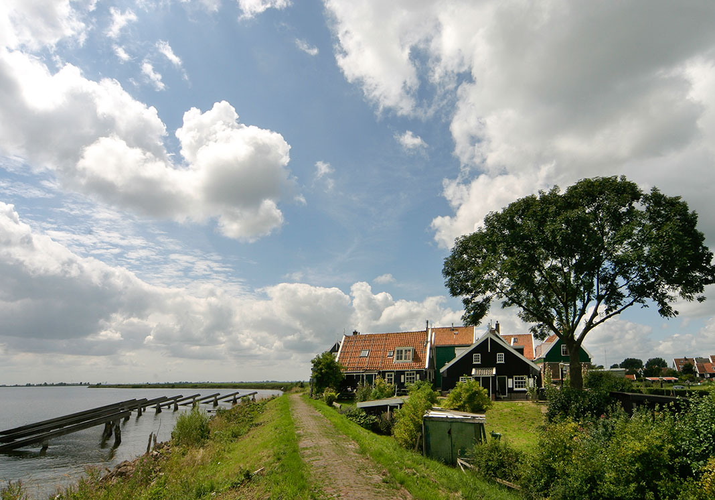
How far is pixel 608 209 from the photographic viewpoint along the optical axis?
28.2 meters

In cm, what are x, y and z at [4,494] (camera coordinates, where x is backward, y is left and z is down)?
(-1141, 973, 674)

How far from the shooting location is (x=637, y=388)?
40.2 m

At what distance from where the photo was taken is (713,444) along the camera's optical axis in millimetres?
11375

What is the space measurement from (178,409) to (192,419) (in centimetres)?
4554

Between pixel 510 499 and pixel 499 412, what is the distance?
2047 cm

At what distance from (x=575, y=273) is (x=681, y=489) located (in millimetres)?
19399

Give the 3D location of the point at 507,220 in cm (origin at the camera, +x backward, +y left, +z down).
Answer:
(-3161, -1147, -222)

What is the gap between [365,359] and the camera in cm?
5072

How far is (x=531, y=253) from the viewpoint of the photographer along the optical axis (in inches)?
1169

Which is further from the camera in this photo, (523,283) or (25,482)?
(523,283)

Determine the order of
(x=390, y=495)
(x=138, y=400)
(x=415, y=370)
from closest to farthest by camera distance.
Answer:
(x=390, y=495) → (x=415, y=370) → (x=138, y=400)

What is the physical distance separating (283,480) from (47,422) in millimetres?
34124

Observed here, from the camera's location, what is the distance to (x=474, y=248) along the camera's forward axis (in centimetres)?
3428

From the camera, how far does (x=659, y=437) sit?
481 inches

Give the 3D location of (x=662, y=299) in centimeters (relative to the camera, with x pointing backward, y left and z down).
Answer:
(-2847, -2097, 338)

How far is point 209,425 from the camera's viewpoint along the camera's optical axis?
3156cm

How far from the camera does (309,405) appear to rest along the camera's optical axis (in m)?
39.1

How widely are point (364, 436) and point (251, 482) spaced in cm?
905

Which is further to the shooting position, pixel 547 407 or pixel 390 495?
pixel 547 407

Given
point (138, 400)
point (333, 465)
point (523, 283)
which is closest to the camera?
point (333, 465)

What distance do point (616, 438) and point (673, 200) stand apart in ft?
71.2
